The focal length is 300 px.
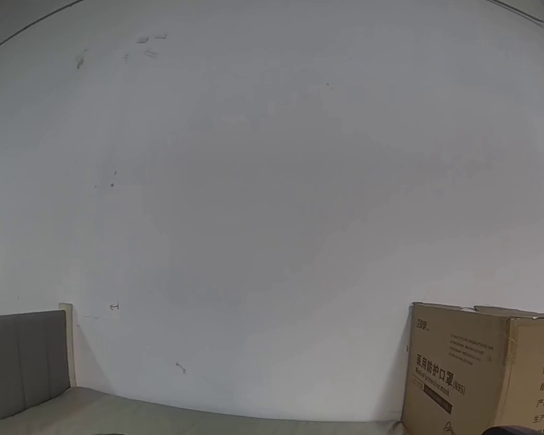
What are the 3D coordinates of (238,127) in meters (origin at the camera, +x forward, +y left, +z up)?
(1.294, 0.154, 0.401)

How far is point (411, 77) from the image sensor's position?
127.7 centimetres

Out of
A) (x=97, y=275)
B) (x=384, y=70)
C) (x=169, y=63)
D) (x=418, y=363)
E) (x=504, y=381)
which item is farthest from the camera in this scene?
(x=169, y=63)

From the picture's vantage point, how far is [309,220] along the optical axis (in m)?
1.163

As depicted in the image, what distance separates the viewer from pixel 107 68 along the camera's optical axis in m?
1.512

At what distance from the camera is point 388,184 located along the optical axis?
3.818ft

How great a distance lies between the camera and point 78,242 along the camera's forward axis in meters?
1.263

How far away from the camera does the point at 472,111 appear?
3.941 ft

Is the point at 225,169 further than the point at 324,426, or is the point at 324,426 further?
the point at 225,169

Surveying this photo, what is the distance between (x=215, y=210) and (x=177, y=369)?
0.670 m

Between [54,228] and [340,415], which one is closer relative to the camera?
[340,415]

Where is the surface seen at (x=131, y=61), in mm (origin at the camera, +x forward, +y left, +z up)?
(1494, 816, 931)

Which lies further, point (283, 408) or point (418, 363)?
point (283, 408)

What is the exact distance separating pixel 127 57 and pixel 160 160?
80.9 cm

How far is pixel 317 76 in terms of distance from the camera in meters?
1.322

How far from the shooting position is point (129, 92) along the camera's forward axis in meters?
1.430

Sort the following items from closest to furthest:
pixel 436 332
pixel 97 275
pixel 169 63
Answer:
pixel 436 332 → pixel 97 275 → pixel 169 63

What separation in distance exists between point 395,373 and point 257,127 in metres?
1.181

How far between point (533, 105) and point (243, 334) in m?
1.924

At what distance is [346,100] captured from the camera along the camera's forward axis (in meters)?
1.276

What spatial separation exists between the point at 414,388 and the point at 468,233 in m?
0.685

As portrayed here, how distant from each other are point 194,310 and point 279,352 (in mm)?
378

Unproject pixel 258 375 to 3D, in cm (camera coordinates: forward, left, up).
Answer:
(103.9, 6.6, -60.3)
